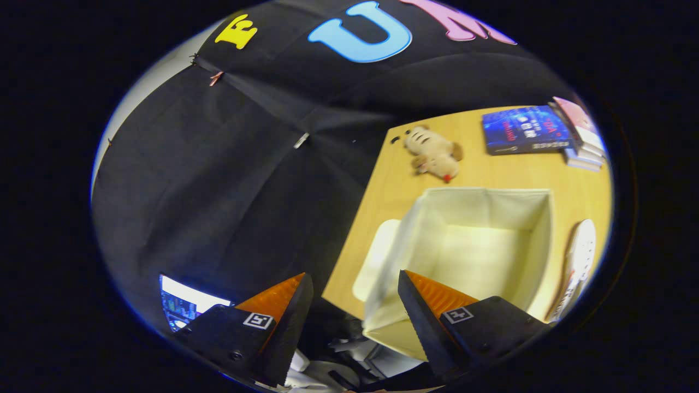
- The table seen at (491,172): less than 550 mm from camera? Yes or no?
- Yes.
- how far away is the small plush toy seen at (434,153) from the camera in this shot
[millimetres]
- About 452 mm.
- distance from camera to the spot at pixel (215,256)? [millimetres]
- About 602 mm.
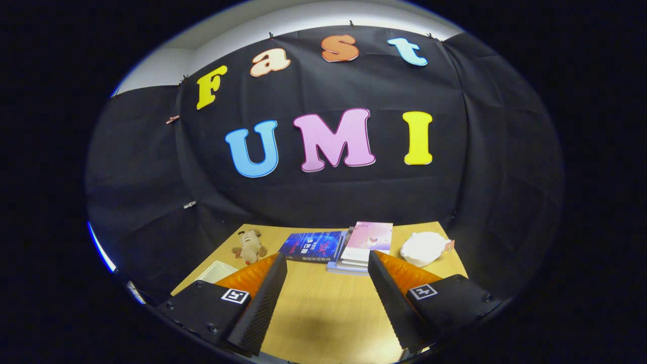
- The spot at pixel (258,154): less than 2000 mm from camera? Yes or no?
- Yes.
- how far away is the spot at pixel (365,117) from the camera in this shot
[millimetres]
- About 722 mm.
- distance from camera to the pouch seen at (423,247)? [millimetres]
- About 448 mm.
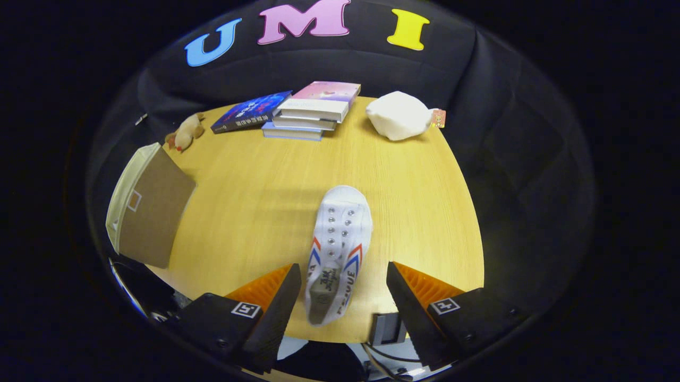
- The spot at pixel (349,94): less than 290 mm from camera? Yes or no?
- No.
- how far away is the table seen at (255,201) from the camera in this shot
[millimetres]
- About 297 mm.
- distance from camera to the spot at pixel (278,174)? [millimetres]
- About 338 mm.
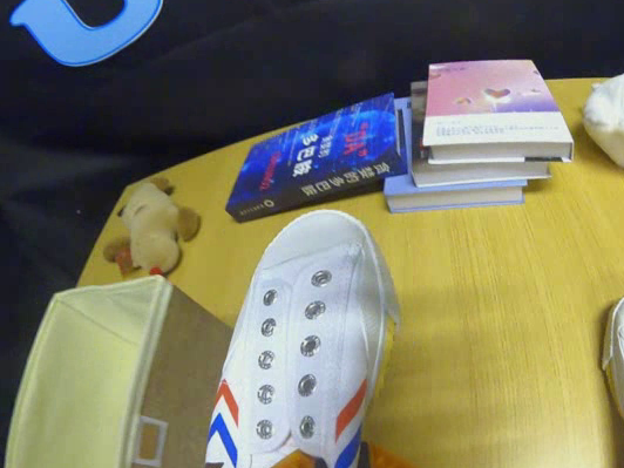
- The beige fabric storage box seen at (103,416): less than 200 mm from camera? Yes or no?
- No.
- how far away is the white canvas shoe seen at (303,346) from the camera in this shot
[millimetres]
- About 150 mm.
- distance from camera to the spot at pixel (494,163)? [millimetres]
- About 379 mm.
